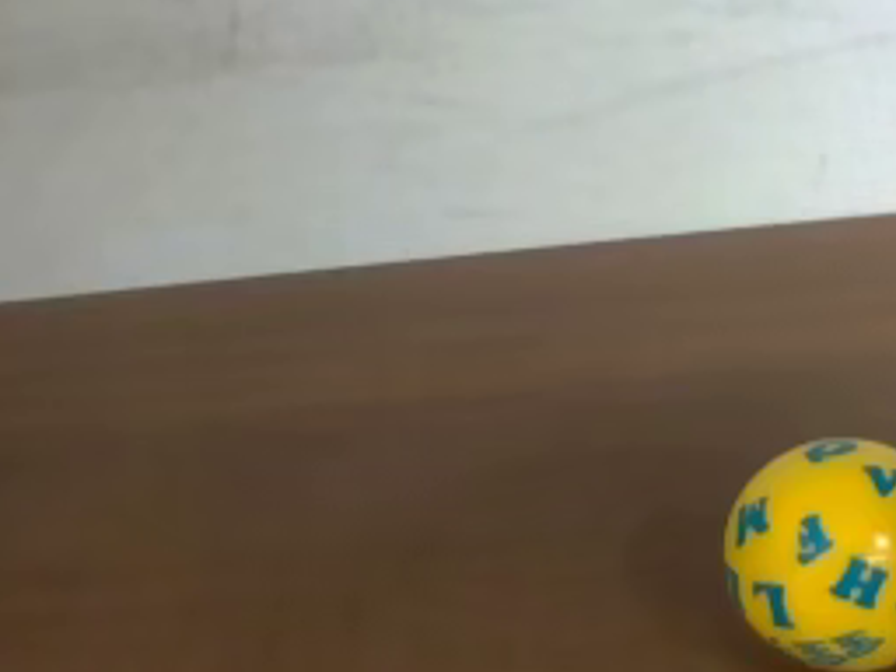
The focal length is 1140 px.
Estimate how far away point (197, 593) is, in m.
0.410
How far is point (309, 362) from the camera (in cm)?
55.5
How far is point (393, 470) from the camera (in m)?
0.465
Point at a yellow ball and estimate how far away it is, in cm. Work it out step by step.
Pixel: (841, 540)
Edges: (825, 668), (863, 443)
Size in pixels = sqrt((863 - 825)^2 + (668 - 443)^2) = 228 px
True size ≈ 6.5 cm
Depth = focal length * true size / size in pixels = 1140 * 6.5 / 228 = 32.5 cm
